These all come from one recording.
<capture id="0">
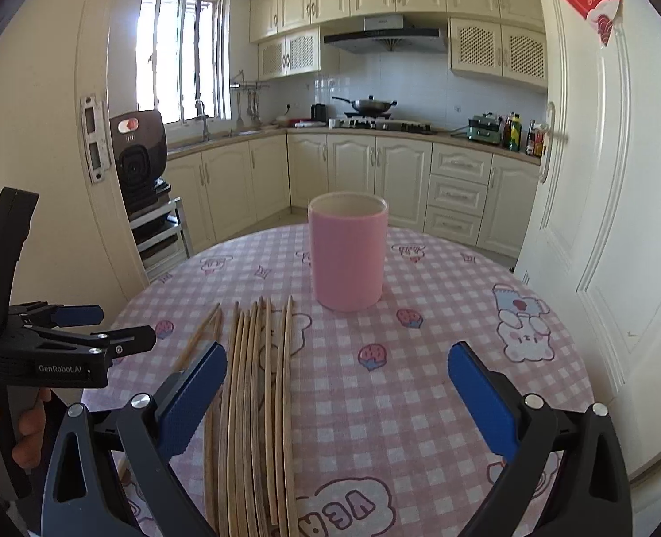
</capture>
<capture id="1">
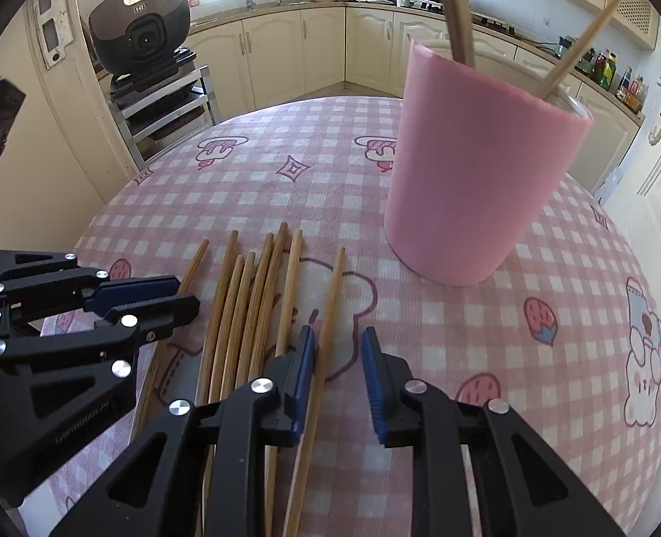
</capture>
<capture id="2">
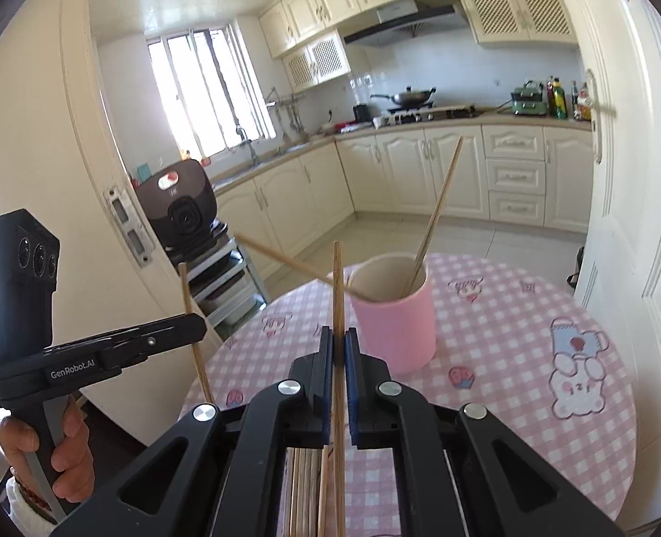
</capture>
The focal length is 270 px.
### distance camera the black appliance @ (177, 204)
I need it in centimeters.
76.8 cm.

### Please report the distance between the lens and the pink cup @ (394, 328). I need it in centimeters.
23.8 cm.

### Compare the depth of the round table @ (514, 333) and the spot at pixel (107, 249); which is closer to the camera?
The round table @ (514, 333).

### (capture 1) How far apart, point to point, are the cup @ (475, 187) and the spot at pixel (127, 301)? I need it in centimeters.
16.4 cm.

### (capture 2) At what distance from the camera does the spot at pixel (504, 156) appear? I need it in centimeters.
131.6 cm.

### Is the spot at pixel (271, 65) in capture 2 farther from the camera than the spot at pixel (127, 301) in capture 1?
Yes.

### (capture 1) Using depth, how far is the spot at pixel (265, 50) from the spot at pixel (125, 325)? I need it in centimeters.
171.6 cm.

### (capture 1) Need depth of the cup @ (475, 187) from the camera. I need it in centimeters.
8.6 cm.

